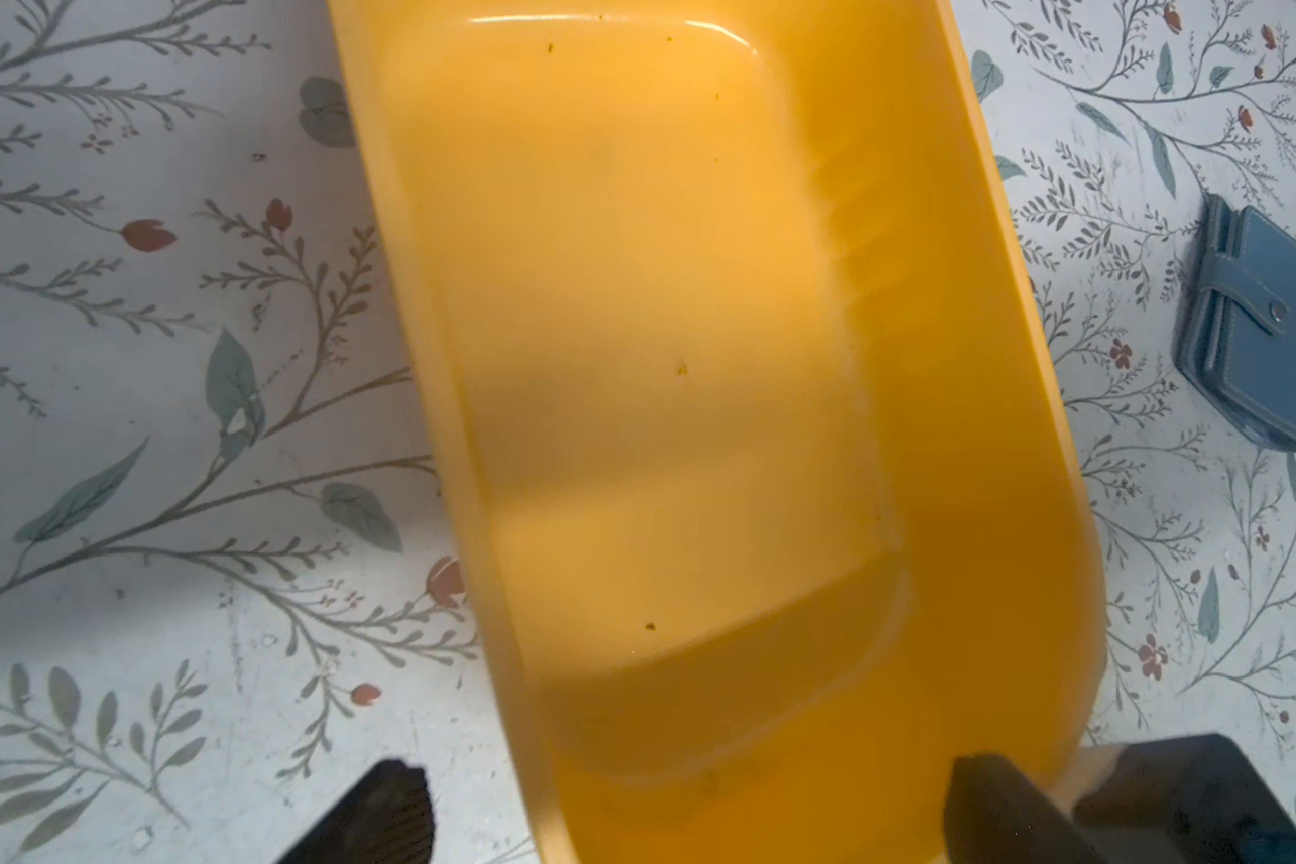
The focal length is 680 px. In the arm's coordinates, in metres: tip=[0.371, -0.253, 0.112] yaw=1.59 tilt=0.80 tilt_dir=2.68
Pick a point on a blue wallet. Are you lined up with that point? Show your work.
Blue wallet: at (1250, 335)
Spot straight below the gripper: (527, 688)
Error right in the picture: about 0.347 m
Error up in the picture: about 0.133 m
Picture right, in the arm's axes = (cos(yaw), sin(yaw)) = (cos(1.59), sin(1.59)) = (-0.019, 1.000)
Picture up, in the arm's axes = (-sin(yaw), cos(yaw)) = (-1.000, -0.019)
Move = error right * picture right + error up * picture up = 0.347 * (-0.019, 1.000) + 0.133 * (-1.000, -0.019) = (-0.140, 0.344) m
New position = tip + move = (0.371, -0.253) + (-0.140, 0.344) = (0.231, 0.091) m
Length of the move = sqrt((-0.140)^2 + 0.344^2) = 0.371 m
Lined up (within 0.02 m)? 0.371 >= 0.02, so no
